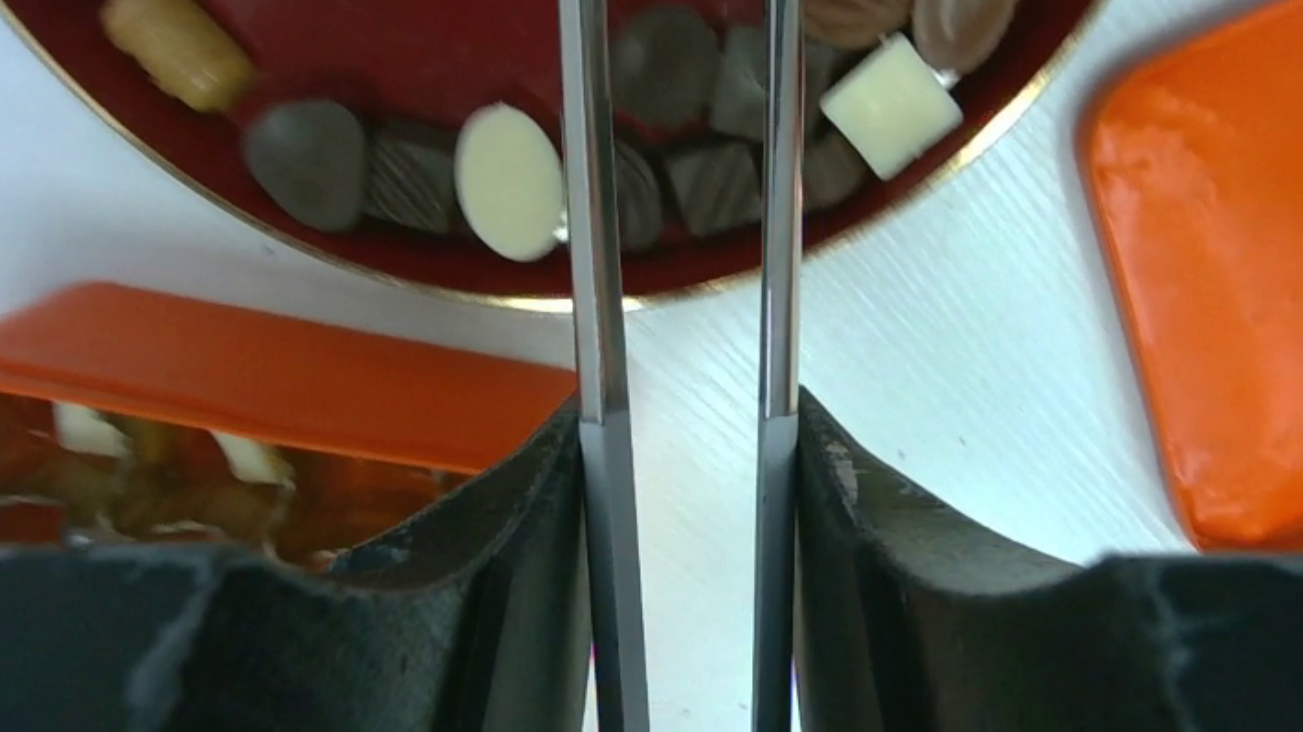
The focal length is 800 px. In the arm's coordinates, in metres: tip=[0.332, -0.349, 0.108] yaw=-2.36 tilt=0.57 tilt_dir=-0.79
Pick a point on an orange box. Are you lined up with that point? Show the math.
Orange box: pixel (243, 375)
Spot straight below the gripper: (694, 284)
Offset right in the image ≈ -0.119 m
Offset up in the image ≈ -0.020 m
Image right, in the arm's axes = (cos(yaw), sin(yaw)) = (cos(-2.36), sin(-2.36)) = (-0.710, -0.704)
Image up, in the arm's axes = (-sin(yaw), cos(yaw)) = (0.704, -0.710)
Move = offset right * image right + offset up * image up = -0.119 * (-0.710, -0.704) + (-0.020) * (0.704, -0.710) = (0.070, 0.098) m
Goal = tip + move = (0.332, -0.349) + (0.070, 0.098) = (0.402, -0.251) m
Length of the move = sqrt(0.070^2 + 0.098^2) = 0.120 m
Lined up (within 0.02 m)? 0.120 >= 0.02, so no
